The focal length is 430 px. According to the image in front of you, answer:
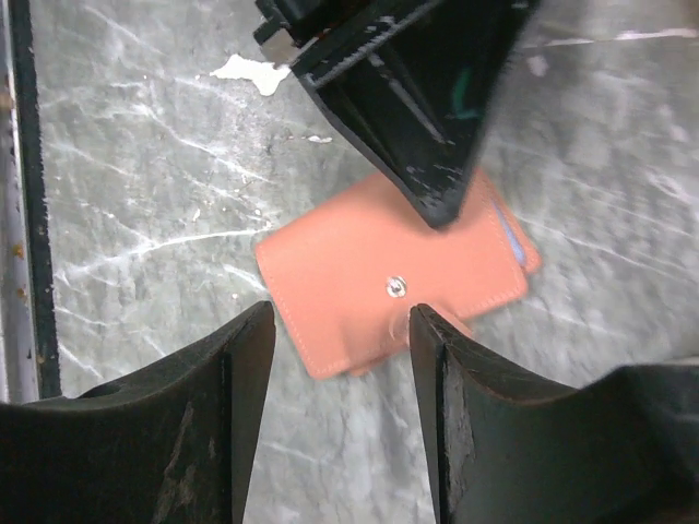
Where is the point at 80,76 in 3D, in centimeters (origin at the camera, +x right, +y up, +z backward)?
(-14.6, 9.6, -22.3)

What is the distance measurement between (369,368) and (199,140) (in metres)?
0.14

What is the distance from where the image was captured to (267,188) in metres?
0.21

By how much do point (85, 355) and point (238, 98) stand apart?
16.4 cm

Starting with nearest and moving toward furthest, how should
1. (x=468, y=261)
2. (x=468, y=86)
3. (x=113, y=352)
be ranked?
(x=468, y=86)
(x=468, y=261)
(x=113, y=352)

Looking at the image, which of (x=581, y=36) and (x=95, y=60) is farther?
(x=95, y=60)

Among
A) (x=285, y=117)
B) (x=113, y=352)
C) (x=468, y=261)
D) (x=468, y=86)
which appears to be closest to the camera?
(x=468, y=86)

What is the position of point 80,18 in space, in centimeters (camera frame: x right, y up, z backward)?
(-14.4, 12.5, -22.0)

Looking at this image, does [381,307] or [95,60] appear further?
[95,60]

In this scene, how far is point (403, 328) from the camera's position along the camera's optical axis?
187mm

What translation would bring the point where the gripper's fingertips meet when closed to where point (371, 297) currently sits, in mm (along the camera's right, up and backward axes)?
(9, 0, -40)

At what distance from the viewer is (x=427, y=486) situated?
0.21 metres

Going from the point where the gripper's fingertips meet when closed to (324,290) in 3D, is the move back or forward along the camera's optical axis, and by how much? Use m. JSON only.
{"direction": "forward", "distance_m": 0.043}

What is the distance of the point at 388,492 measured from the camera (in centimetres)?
21.6

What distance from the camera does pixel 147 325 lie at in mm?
229

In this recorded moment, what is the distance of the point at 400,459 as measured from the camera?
0.699 ft

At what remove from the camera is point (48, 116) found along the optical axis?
0.23 m

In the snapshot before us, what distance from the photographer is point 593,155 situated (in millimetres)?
187

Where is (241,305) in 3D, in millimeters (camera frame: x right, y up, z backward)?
(-59, -24, -219)

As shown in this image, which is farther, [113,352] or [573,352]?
[113,352]

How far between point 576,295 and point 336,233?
0.11 meters

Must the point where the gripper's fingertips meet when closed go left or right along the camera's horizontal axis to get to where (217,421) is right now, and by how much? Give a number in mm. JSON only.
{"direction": "left", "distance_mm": 28}

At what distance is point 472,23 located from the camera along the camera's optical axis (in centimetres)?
12.1

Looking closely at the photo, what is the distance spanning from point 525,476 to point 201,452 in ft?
0.20

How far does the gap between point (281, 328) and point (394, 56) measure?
14.0 centimetres

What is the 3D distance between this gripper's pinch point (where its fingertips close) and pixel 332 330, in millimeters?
47

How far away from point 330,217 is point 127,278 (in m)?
0.12
